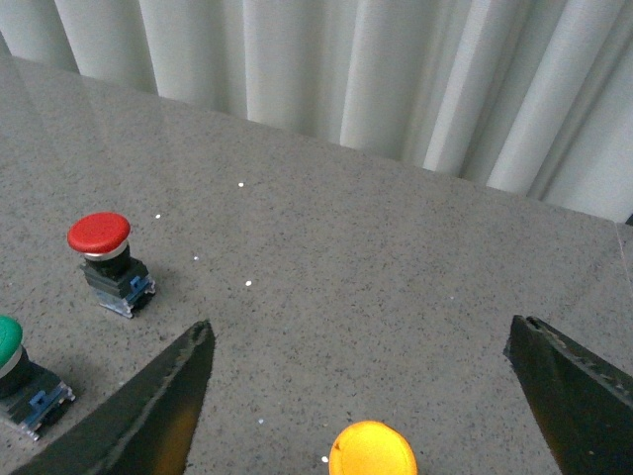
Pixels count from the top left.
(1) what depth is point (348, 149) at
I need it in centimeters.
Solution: 52.7 cm.
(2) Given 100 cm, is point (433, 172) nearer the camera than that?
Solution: Yes.
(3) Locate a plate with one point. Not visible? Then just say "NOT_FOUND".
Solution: NOT_FOUND
